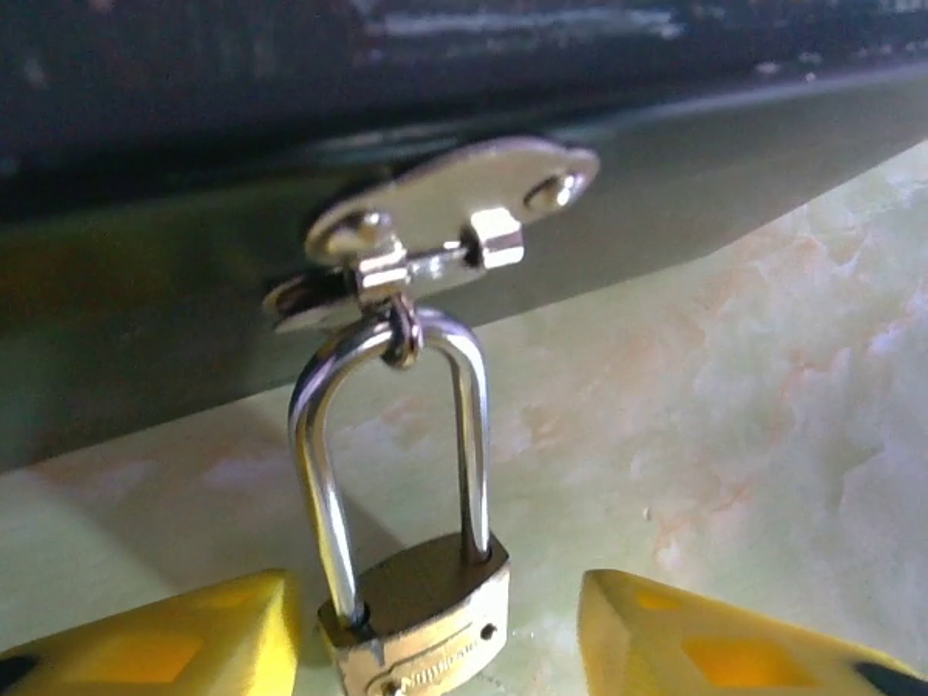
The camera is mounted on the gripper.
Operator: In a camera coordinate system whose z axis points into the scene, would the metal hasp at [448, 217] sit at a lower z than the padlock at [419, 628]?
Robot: yes
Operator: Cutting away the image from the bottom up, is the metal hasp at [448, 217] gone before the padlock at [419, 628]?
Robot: no
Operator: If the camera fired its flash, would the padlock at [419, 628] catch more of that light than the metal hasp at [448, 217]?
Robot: no
